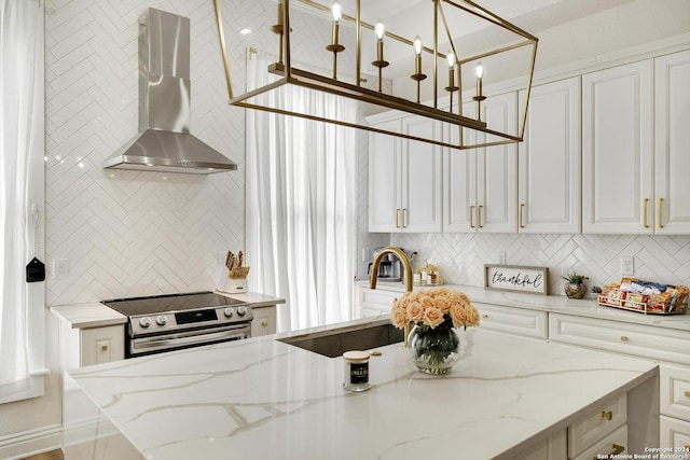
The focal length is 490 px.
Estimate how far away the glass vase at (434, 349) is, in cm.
165.6
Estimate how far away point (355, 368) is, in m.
1.510
